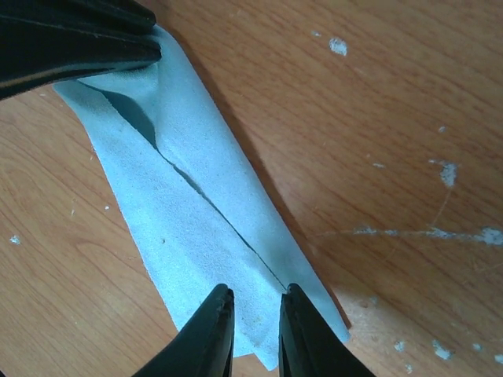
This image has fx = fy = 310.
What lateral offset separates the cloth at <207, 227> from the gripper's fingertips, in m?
Left: 0.018 m.
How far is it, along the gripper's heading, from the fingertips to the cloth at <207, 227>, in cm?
2.6 cm.
